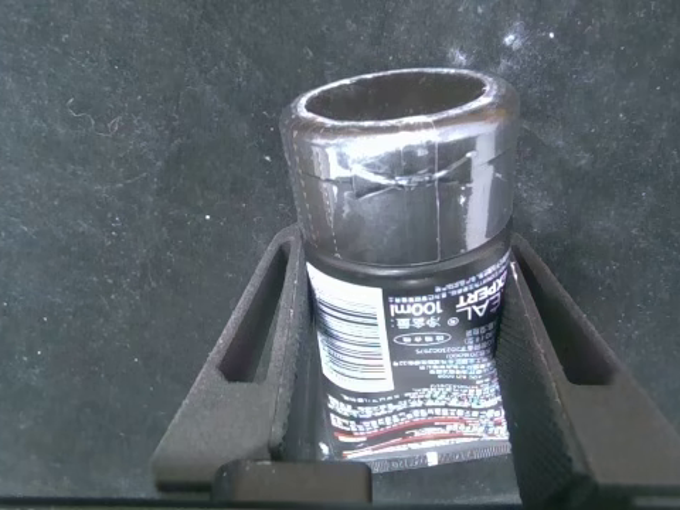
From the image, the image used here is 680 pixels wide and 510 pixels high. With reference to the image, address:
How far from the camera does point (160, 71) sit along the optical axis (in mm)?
112

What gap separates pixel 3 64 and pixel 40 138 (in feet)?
0.06

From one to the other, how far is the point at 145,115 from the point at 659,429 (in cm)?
12.4

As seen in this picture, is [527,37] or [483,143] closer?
[483,143]

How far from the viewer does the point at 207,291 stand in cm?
13.5

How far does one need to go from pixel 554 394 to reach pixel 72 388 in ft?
0.48

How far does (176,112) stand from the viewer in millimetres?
116

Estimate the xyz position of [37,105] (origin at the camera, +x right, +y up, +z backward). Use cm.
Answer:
(-7.5, 3.7, -11.7)

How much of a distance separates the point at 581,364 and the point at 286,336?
0.172ft

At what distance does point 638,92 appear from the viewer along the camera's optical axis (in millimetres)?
109

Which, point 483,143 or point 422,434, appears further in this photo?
point 422,434

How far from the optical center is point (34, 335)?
0.14 meters

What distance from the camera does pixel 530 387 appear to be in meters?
0.08

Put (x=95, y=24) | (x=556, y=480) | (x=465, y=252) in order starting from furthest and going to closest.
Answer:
(x=95, y=24) → (x=465, y=252) → (x=556, y=480)

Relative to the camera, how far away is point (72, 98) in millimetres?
116

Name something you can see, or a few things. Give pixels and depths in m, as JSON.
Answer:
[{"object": "tube", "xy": [400, 213], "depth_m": 0.082}]

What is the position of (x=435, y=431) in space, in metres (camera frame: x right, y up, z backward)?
(0.023, -0.043, -0.110)

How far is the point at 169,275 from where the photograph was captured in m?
0.13
